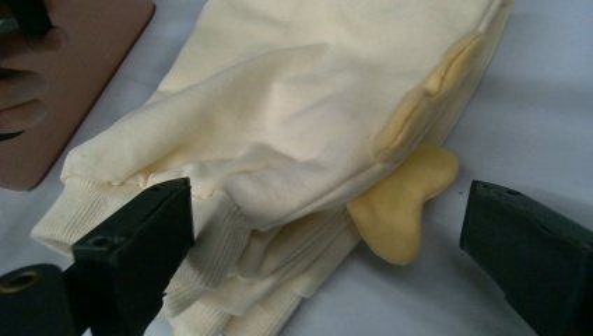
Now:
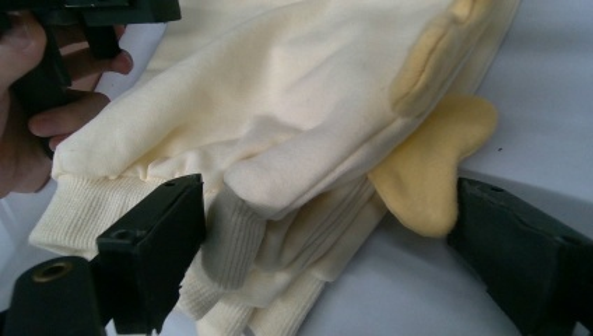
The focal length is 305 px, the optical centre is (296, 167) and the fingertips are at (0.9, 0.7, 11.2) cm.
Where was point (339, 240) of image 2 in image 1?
[317, 259]
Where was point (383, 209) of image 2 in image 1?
[358, 236]
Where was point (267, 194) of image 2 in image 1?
[261, 206]
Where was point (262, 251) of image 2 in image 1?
[243, 259]
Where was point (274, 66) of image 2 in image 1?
[274, 99]
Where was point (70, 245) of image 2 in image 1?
[66, 241]
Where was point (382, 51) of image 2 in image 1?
[369, 103]
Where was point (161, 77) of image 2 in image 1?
[171, 99]
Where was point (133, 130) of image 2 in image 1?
[140, 143]
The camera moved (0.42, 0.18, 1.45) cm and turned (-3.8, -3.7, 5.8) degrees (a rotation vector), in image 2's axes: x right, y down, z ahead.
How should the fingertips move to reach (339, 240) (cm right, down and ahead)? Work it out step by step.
Match in image 1: (317, 259)
Lens distortion: small
Without the rotation = (317, 259) rotated by (3.8, 3.7, -5.8) degrees = (344, 234)
Parallax in y = 234 − 240 = -6 px, too small to triangulate
Depth ≈ 10.6 cm
Right of the camera = (x − centre x) × depth ÷ focal length = (339 − 296) × 10.6 ÷ 305 = 1.5 cm
Down from the camera = (y − centre y) × depth ÷ focal length = (240 − 167) × 10.6 ÷ 305 = 2.5 cm
Offset = (right, down, depth) − fingertips = (1.5, 2.5, 10.6) − (0.9, 0.7, 11.2) = (0.6, 1.8, -0.6) cm
Between the fingers? maybe
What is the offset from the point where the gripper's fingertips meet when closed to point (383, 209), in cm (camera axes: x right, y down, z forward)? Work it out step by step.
Match in image 1: (358, 236)
Lens distortion: small
Without the rotation = (358, 236) rotated by (3.8, 3.7, -5.8) degrees = (384, 208)
Parallax in x = 384 − 383 = 1 px, too small to triangulate
Depth ≈ 10.9 cm
Right of the camera = (x − centre x) × depth ÷ focal length = (383 − 296) × 10.9 ÷ 305 = 3.1 cm
Down from the camera = (y − centre y) × depth ÷ focal length = (209 − 167) × 10.9 ÷ 305 = 1.5 cm
Offset = (right, down, depth) − fingertips = (3.1, 1.5, 10.9) − (0.9, 0.7, 11.2) = (2.2, 0.8, -0.3) cm
Between the fingers? maybe
